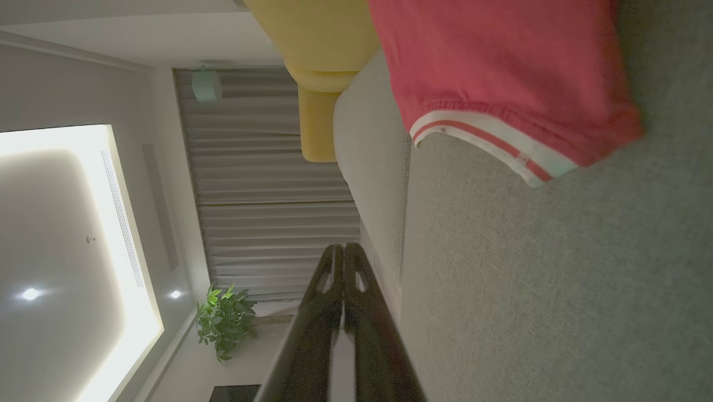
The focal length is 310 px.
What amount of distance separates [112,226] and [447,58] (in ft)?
10.30

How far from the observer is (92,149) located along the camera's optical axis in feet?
7.67

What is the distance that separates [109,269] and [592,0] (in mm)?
3199

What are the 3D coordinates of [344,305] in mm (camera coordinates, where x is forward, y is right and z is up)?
(76, -3, -26)

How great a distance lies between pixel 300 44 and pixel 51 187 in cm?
221.3

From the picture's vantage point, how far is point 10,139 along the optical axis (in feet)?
5.43

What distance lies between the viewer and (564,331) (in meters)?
0.15

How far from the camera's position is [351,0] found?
22.08 inches

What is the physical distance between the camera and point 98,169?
2390 mm

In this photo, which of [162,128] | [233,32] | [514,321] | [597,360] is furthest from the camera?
[162,128]

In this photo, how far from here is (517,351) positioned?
177mm

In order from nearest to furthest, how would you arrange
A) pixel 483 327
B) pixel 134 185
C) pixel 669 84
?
pixel 669 84 < pixel 483 327 < pixel 134 185

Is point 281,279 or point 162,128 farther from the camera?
point 281,279

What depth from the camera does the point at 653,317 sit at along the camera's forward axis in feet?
0.36

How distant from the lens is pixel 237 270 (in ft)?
13.09

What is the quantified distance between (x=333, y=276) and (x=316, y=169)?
12.376 ft

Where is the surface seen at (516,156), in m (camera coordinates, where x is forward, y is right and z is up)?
(0.140, 0.070, 0.019)

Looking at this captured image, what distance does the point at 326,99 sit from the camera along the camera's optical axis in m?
2.72

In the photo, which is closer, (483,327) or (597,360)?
(597,360)

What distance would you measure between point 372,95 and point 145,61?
10.490 ft

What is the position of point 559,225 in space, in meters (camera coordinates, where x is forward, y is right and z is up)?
(0.152, 0.098, -0.012)

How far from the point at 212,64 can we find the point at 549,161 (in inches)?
149.09

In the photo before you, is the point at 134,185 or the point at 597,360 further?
the point at 134,185
